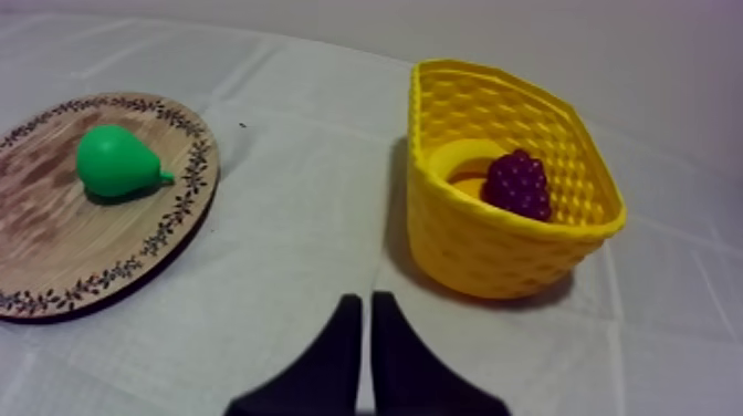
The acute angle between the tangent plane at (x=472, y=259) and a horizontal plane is 81°.
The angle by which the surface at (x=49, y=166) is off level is 1°.
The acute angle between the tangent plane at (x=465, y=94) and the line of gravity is 8°.
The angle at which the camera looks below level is 44°.
